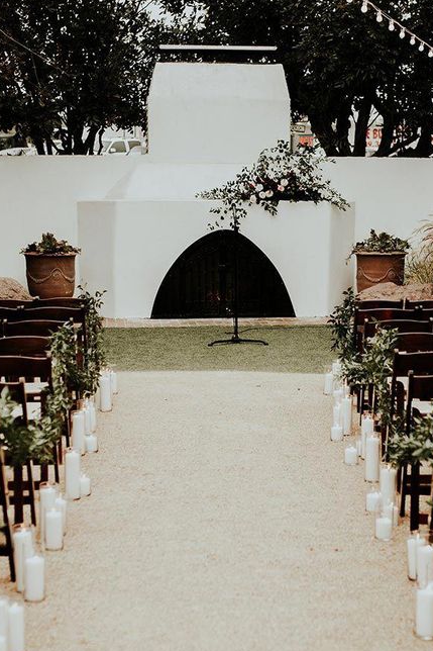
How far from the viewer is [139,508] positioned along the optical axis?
5.68 m

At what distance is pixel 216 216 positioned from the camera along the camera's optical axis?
13.4 meters

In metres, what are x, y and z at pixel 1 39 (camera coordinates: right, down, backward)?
(-3.93, -5.20, -18.08)

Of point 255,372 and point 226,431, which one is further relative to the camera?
point 255,372

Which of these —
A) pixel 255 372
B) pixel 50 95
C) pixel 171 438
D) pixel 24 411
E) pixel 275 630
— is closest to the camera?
pixel 275 630

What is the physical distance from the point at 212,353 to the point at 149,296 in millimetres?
2757

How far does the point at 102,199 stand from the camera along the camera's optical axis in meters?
13.5

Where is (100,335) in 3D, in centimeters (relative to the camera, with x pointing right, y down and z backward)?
(-101, 8, -882)

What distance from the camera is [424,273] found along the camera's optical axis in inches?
527

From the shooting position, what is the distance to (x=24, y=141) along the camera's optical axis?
2053cm

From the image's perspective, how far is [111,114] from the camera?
19.4 metres

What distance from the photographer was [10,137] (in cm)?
2366

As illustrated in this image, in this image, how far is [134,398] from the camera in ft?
28.4

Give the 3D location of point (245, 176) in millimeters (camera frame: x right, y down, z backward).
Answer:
(397, -2018, -13576)

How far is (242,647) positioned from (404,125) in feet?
51.8

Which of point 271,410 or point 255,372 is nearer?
point 271,410

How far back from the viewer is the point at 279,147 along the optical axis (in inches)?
566

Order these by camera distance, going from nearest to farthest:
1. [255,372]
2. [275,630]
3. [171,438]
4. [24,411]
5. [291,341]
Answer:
[275,630]
[24,411]
[171,438]
[255,372]
[291,341]

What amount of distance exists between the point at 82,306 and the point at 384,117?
1152 cm

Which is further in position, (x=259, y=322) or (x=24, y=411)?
(x=259, y=322)

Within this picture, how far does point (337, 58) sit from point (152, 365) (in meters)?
8.53

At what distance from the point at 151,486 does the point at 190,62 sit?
13.3m

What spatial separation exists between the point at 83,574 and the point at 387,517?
1.59 meters
